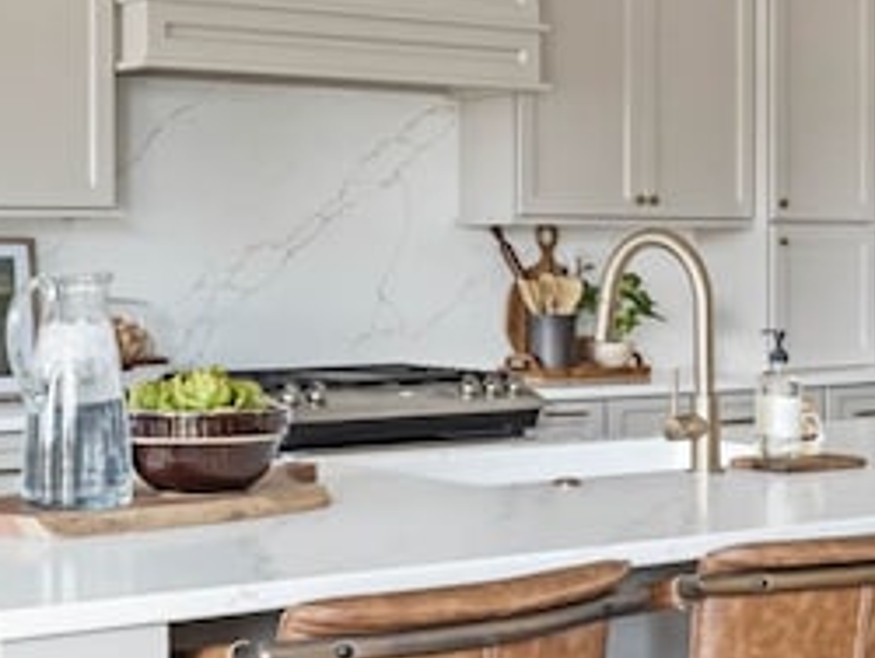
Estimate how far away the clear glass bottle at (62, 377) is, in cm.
251.8
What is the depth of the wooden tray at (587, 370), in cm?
567.4
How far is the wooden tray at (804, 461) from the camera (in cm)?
325.4
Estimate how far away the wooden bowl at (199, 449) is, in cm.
264.3
